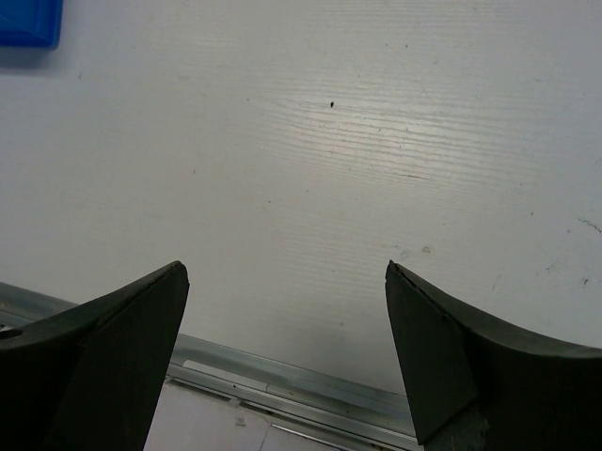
Measured from the camera, the spot at column 477, row 159 is 24.7 cm away.
The spot at column 148, row 369 is at a depth of 11.2 cm.
As far as I can tell, the spot at column 461, row 416 is 8.0 cm from the camera.
The spot at column 282, row 356 is at a depth of 28.3 cm.
The straight-line distance between the spot at column 148, row 369 and the spot at column 264, row 113 is 21.8 cm.
